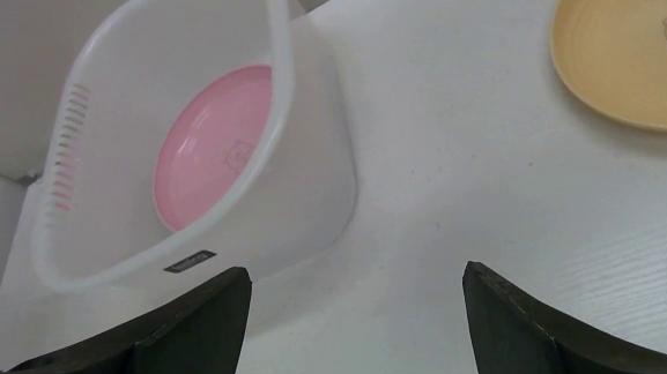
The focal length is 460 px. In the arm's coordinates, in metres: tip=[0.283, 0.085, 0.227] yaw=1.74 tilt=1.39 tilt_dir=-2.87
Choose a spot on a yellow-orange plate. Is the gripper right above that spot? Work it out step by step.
Yellow-orange plate: pixel (658, 34)
Where the gripper would land: (516, 367)
Offset right in the picture ≈ 0.146 m
Offset up in the picture ≈ 0.228 m
Picture right, in the arm's axes = (cos(yaw), sin(yaw)) = (cos(1.74), sin(1.74)) = (-0.168, 0.986)
Picture up, in the arm's axes = (-sin(yaw), cos(yaw)) = (-0.986, -0.168)
Move = offset right × picture right + offset up × picture up = 0.146 × (-0.168, 0.986) + 0.228 × (-0.986, -0.168) = (-0.249, 0.106) m
New position = tip + move = (0.283, 0.085) + (-0.249, 0.106) = (0.034, 0.191) m
Length of the move = √((-0.249)² + 0.106²) = 0.271 m
Lined up (within 0.02 m)? 0.271 ≥ 0.02, so no
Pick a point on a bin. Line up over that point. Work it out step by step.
Bin: pixel (278, 39)
Where the gripper would land: (516, 367)
Offset right in the picture ≈ -0.096 m
Offset up in the picture ≈ 0.213 m
Picture right, in the arm's axes = (cos(yaw), sin(yaw)) = (cos(1.74), sin(1.74)) = (-0.168, 0.986)
Picture up, in the arm's axes = (-sin(yaw), cos(yaw)) = (-0.986, -0.168)
Move = offset right × picture right + offset up × picture up = -0.096 × (-0.168, 0.986) + 0.213 × (-0.986, -0.168) = (-0.194, -0.130) m
New position = tip + move = (0.283, 0.085) + (-0.194, -0.130) = (0.089, -0.045) m
Length of the move = √((-0.194)² + (-0.130)²) = 0.234 m
Lined up before moving (within 0.02 m)? 0.234 ≥ 0.02, so no
